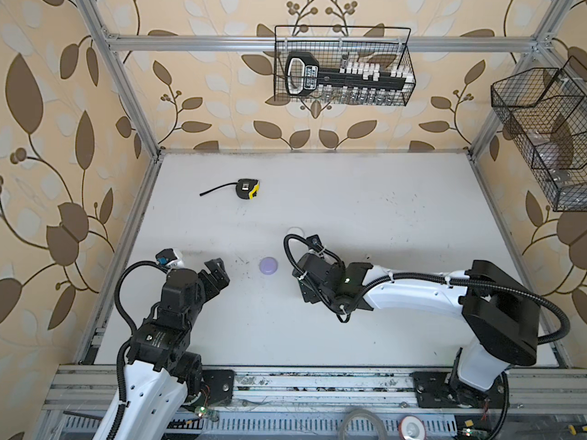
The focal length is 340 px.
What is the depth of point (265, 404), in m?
0.74
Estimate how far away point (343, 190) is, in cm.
110.6
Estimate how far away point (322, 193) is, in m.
1.10
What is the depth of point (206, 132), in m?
1.20
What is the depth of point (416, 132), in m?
1.19
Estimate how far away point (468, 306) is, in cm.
45.3
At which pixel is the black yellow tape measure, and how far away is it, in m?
(245, 188), 1.080 m
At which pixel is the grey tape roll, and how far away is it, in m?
(346, 419), 0.727 m
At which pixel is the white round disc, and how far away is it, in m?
(412, 430), 0.700 m
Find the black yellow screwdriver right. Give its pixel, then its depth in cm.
(586, 427), 69.4 cm
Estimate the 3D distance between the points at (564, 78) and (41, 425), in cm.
141.4
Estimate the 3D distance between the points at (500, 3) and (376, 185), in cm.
59.7
